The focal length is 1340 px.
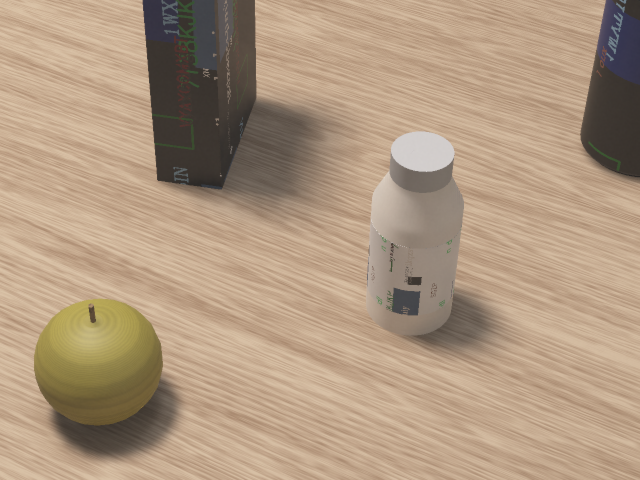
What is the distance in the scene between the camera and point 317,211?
0.757 m

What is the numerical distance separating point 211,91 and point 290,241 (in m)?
0.092

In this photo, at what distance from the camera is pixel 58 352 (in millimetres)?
609

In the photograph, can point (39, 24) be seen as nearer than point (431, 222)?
No

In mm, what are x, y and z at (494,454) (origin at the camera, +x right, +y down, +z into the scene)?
(82, 101, 634)

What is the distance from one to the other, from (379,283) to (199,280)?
102 mm

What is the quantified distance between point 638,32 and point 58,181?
0.334 meters

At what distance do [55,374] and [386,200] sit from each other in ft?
0.574

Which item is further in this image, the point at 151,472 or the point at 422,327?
the point at 422,327

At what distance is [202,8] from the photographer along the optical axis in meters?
0.686

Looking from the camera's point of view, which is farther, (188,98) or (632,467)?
(188,98)

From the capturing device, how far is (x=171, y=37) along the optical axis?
70.2 cm

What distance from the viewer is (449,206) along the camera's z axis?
25.25 inches

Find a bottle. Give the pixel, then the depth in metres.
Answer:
(414, 237), 0.642 metres

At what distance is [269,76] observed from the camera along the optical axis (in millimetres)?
849

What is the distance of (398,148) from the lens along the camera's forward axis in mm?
635

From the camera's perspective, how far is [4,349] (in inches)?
26.62

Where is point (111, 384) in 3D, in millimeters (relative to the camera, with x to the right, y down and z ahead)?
(-94, 65, 608)
